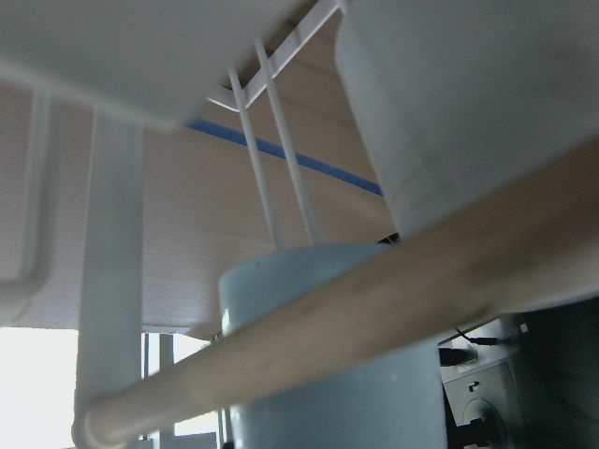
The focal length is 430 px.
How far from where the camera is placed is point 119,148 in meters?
0.171

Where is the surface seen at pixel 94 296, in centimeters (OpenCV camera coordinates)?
(-6.6, 2.4, 13.8)

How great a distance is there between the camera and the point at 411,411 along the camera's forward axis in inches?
4.49

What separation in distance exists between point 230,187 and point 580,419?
364 mm

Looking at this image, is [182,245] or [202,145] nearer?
[202,145]

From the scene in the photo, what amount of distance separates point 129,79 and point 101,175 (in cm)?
8.1

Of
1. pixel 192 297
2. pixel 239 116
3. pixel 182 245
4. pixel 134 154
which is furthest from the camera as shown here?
pixel 192 297

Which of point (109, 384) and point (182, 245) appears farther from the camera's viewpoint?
point (182, 245)

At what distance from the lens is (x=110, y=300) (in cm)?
14.1

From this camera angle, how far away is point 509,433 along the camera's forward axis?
1.454 feet

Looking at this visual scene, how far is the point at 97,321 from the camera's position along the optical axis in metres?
0.135

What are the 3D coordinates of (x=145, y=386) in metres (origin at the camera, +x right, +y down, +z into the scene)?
(-0.035, 0.037, 0.098)

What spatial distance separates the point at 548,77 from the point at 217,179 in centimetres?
24.7

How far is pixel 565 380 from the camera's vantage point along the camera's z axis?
396mm

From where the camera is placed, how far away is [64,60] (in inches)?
3.23

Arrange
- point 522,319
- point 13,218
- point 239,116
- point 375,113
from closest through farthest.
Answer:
1. point 375,113
2. point 239,116
3. point 13,218
4. point 522,319

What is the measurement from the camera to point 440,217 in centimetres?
10.0

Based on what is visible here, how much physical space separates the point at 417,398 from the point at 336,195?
0.822 ft

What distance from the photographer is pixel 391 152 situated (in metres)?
0.113

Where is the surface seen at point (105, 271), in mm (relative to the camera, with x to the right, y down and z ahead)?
(-65, 16, 144)

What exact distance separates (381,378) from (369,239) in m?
0.332

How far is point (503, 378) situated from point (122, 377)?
0.443 m

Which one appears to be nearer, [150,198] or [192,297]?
[150,198]
